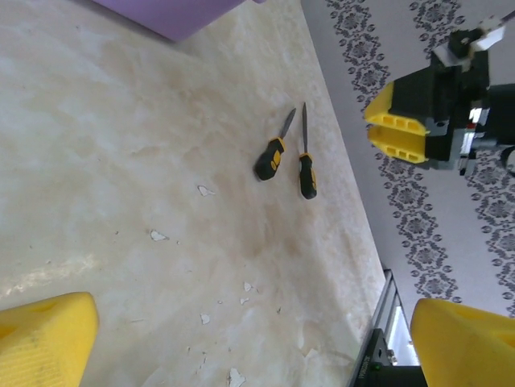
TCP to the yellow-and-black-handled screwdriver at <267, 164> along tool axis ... 7.2 in.
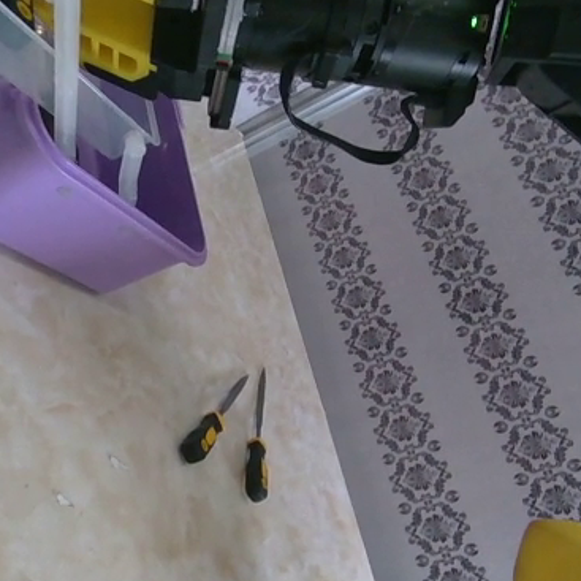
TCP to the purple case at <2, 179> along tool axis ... 8.1 in.
